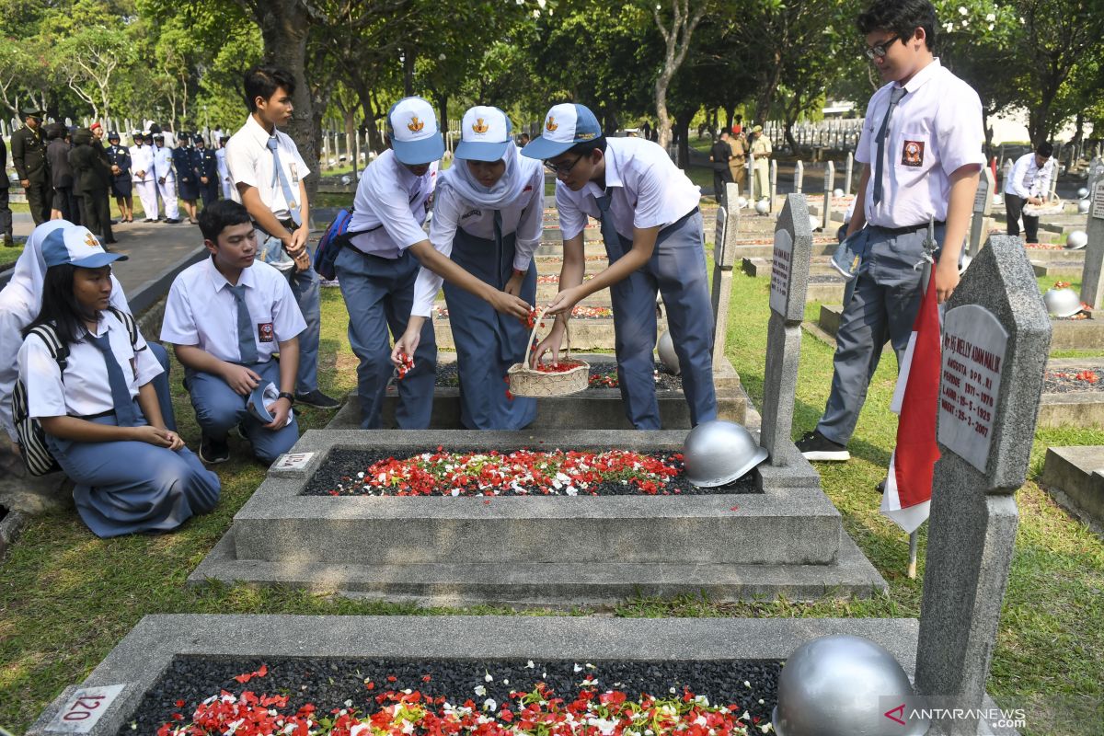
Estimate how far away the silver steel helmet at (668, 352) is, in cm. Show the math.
Edges: (662, 333), (675, 375)
Physical size ~ 31.9 cm
Size in pixels = sqrt((675 - 662)**2 + (375 - 333)**2) = 44 px
Focal length ~ 880 px
Distance = focal length * physical size / size in pixels = 880 * 31.9 / 44 = 638.0 cm
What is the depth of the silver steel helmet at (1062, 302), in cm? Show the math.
Edges: (1043, 300), (1079, 300)
Physical size ~ 33.4 cm
Size in pixels = 1079 - 1043 = 36 px
Distance = focal length * physical size / size in pixels = 880 * 33.4 / 36 = 816.4 cm
